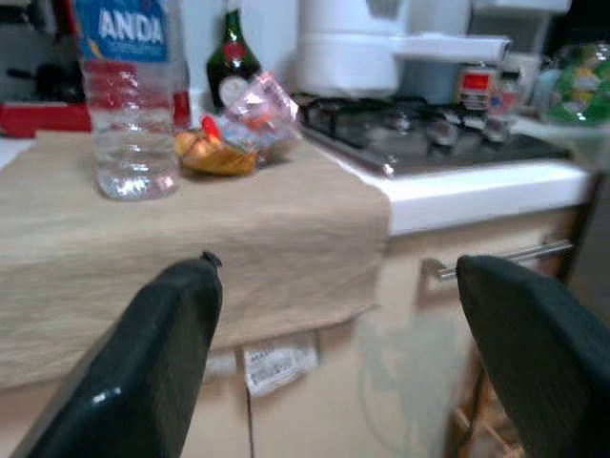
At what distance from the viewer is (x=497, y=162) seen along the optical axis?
410 millimetres

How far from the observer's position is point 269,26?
74.1 centimetres

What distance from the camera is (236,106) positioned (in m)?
0.367

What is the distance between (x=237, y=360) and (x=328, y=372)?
117 mm

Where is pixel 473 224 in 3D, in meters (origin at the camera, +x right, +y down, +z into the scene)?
(0.160, -0.004, 0.372)

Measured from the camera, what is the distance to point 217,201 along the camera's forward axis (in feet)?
0.962

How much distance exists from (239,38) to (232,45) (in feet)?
0.062

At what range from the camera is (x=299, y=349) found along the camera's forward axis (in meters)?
0.342

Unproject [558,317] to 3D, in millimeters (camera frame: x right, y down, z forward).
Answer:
(42, 15, 65)

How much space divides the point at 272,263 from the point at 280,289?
24mm

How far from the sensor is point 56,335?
0.243 m

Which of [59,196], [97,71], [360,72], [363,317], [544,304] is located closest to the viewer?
[544,304]

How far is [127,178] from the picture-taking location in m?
0.287

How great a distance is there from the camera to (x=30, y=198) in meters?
0.284

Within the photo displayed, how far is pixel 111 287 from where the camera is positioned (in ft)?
0.802

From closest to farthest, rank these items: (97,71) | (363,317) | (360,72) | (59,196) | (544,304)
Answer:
(544,304) → (97,71) → (59,196) → (363,317) → (360,72)

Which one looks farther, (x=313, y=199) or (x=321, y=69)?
(x=321, y=69)

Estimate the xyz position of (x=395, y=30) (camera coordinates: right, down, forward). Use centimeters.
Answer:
(13.6, -30.3, 59.1)

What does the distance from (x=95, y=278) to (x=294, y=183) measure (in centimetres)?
17.1

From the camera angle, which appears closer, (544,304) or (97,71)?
(544,304)

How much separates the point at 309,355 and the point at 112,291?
180 mm

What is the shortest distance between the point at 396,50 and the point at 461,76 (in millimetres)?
196

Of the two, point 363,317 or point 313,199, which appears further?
point 363,317
